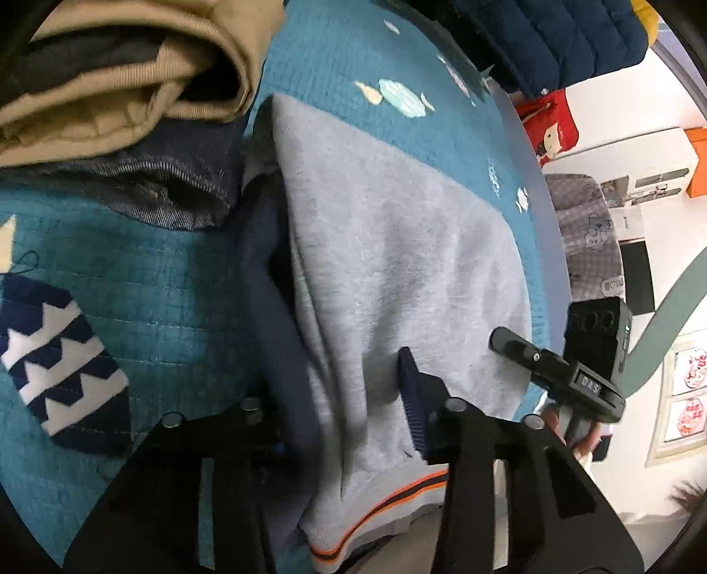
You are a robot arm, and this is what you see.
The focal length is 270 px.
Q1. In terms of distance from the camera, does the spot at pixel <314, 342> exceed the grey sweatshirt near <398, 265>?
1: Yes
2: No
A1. 2

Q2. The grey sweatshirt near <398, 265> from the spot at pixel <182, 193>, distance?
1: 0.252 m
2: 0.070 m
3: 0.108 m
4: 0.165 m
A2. 3

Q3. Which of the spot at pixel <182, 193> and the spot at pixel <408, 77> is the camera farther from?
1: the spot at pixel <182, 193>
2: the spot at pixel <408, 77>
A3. 2

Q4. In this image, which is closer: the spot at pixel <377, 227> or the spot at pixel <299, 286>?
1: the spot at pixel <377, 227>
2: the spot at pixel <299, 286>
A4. 2

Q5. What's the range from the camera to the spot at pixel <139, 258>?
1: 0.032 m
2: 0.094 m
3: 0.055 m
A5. 2

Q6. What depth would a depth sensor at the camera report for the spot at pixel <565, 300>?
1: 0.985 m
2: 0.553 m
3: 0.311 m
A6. 2

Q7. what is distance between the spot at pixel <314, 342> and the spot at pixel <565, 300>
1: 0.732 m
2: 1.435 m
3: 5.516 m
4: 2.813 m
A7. 1

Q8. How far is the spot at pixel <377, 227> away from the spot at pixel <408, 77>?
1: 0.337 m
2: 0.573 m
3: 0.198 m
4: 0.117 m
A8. 1

